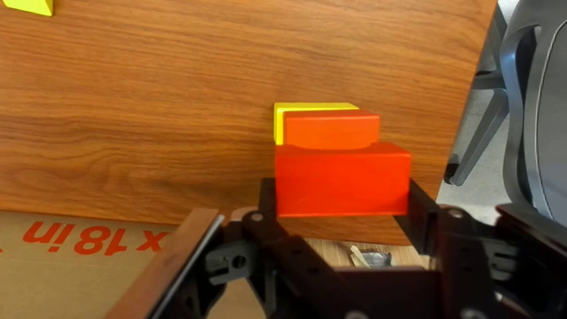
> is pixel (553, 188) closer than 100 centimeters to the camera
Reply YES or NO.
YES.
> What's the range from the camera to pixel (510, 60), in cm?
About 60.9 centimeters.
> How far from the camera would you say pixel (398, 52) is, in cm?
About 26.1 centimeters.
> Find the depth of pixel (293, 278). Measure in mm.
About 84 millimeters.
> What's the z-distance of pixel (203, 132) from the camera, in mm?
About 267 millimeters.
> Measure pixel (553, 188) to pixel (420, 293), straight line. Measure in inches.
About 25.2 inches.
